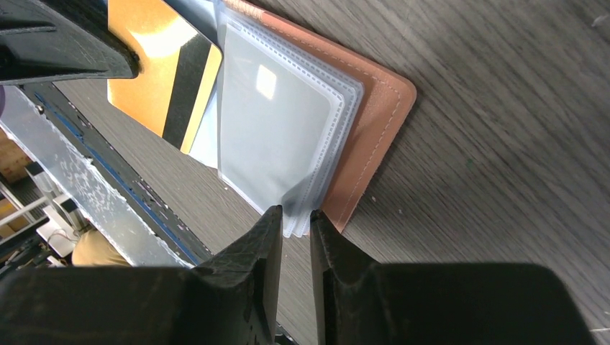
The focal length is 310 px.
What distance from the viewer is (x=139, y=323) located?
1.19 inches

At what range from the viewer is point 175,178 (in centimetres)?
25.5

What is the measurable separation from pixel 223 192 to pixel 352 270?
0.156 m

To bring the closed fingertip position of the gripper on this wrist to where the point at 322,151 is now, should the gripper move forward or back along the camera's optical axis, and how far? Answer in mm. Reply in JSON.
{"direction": "back", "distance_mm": 39}

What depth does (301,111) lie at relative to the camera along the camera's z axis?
0.108m

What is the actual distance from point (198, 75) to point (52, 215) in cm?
104.6

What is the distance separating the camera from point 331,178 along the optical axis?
12.6cm

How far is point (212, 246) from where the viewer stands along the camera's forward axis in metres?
0.299

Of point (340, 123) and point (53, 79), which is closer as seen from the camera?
point (340, 123)

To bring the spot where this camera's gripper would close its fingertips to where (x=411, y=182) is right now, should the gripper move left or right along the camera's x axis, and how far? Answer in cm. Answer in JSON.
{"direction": "right", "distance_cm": 4.3}

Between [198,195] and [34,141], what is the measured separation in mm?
523

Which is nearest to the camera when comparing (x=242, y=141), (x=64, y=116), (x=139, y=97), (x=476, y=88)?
(x=476, y=88)

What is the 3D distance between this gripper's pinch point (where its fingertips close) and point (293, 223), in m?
0.005

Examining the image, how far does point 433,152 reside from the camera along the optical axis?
3.97 inches

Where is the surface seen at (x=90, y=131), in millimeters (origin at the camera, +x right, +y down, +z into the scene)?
(-223, -48, 326)

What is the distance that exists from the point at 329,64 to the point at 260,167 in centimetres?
6.0

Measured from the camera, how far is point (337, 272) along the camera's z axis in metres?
0.072

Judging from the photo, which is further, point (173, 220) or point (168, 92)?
point (173, 220)

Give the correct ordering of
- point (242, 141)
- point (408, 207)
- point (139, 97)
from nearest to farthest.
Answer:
point (408, 207)
point (242, 141)
point (139, 97)

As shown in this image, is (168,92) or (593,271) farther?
(168,92)

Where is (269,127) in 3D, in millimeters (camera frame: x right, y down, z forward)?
(-13, -19, 124)

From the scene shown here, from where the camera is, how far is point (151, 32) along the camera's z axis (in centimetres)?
13.2

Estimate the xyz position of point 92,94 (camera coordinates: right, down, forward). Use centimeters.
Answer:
(-17.7, -6.9, 26.0)

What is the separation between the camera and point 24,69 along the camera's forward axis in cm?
15.5

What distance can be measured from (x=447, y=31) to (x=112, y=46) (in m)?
0.137

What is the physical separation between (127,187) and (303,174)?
1.012 ft

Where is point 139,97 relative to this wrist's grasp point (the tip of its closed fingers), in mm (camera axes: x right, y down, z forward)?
(-82, -60, 13)
